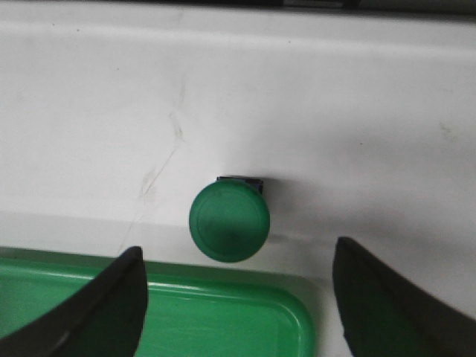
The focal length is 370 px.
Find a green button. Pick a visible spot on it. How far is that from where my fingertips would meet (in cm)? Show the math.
Where the fingertips would meet: pixel (245, 270), depth ≈ 11.7 cm
Green button: pixel (228, 219), depth ≈ 17.1 cm
Ahead = object depth − fingertip depth = 17.1 − 11.7 = 5.4 cm
Right of the fingertips ≈ -0.6 cm
Down from the fingertips ≈ -0.9 cm
Total distance = √(ahead² + right² + down²) = √(5.4² + (-0.6)² + (-0.9)²) = 5.5 cm
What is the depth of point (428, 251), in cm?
23.9
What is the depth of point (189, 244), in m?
0.247
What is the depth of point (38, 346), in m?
0.065
